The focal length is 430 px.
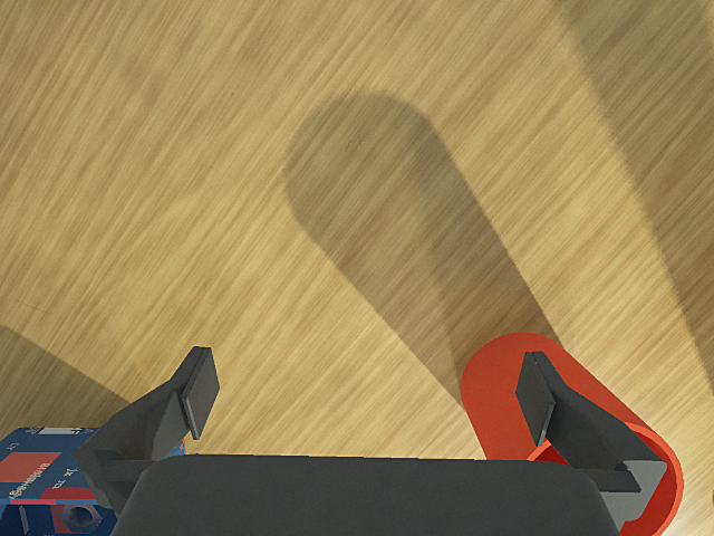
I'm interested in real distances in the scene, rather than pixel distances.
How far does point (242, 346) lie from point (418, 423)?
131mm

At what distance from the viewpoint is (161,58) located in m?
0.244

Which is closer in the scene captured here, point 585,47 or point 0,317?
point 585,47

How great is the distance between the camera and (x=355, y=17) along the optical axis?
238 mm

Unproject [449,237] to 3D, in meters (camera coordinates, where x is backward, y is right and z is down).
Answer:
(-0.268, 0.057, -0.019)

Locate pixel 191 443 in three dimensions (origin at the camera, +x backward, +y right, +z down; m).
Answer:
(-0.303, -0.116, 0.123)

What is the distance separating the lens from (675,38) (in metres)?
0.241

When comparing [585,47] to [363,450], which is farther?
[363,450]

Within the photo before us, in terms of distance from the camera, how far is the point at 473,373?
274 millimetres

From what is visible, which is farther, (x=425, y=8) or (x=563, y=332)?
(x=563, y=332)

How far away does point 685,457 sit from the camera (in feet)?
1.001

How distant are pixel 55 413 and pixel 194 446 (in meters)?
0.097

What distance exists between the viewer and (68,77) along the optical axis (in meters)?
0.246

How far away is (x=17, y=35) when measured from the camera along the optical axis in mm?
241

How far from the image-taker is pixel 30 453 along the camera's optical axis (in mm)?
273

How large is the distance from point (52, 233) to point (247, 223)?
0.120 metres

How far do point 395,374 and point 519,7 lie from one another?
0.751ft
